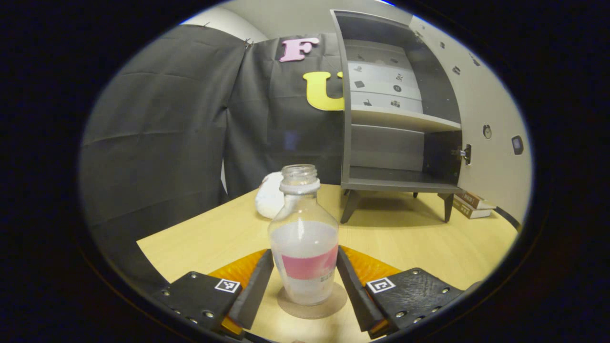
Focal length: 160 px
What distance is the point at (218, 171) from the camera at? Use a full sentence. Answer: The point at (218, 171) is at a depth of 96.8 centimetres.
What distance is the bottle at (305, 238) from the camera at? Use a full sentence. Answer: The bottle at (305, 238) is at a depth of 10.4 centimetres.
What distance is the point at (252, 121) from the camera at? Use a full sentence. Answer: The point at (252, 121) is at a depth of 94.2 centimetres.
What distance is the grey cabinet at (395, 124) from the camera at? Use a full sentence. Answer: The grey cabinet at (395, 124) is at a depth of 43.3 centimetres.
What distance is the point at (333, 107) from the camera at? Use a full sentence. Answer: The point at (333, 107) is at a depth of 80.0 centimetres.
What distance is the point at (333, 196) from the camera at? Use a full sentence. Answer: The point at (333, 196) is at a depth of 67.2 centimetres.
